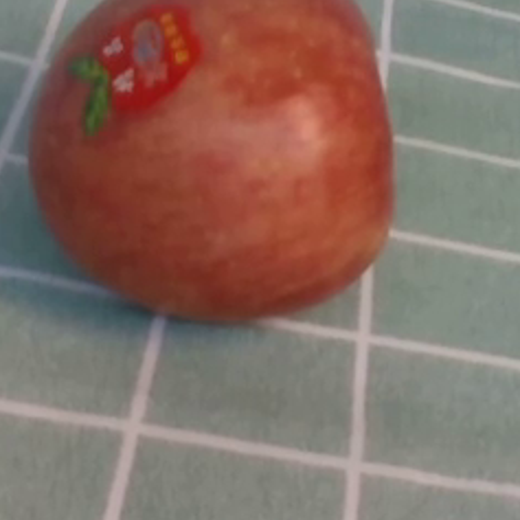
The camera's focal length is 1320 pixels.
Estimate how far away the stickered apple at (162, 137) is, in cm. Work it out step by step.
Actual size ≈ 8.2 cm
Endpoints: (31, 137), (391, 137)
Size in the image = 391 − 31 = 360 px
Distance from the camera = focal length × actual size ÷ size in the image = 1320 × 8.2 ÷ 360 = 30.1 cm
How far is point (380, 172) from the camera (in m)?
0.306
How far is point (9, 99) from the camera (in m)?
0.371
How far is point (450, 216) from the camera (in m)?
0.380
